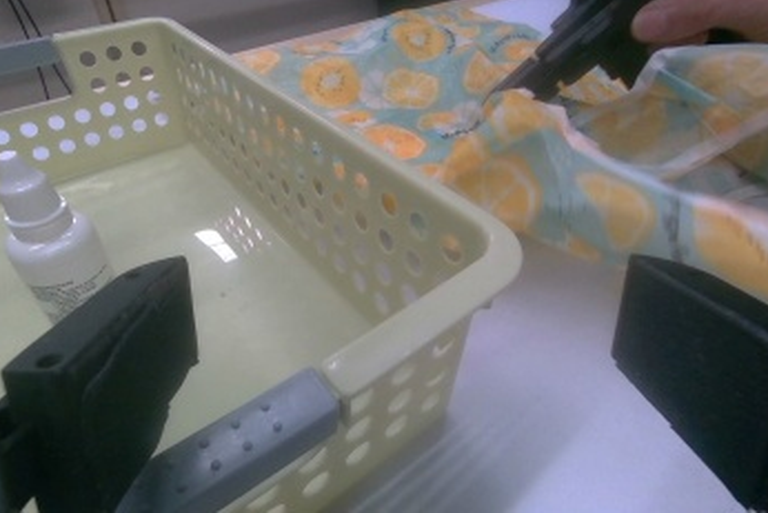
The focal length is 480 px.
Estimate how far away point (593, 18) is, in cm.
26.4
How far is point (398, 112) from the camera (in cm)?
36.5
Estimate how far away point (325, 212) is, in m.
0.209
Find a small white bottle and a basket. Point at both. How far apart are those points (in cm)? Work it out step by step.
Small white bottle: at (49, 245), depth ≈ 17.4 cm
Basket: at (329, 169), depth ≈ 19.2 cm
Gap across the image ≈ 10.5 cm
Depth gap = 19.2 − 17.4 = 1.8 cm
Total distance = √(gap across the image² + depth gap²) = √(10.5² + 1.8²) = 10.7 cm
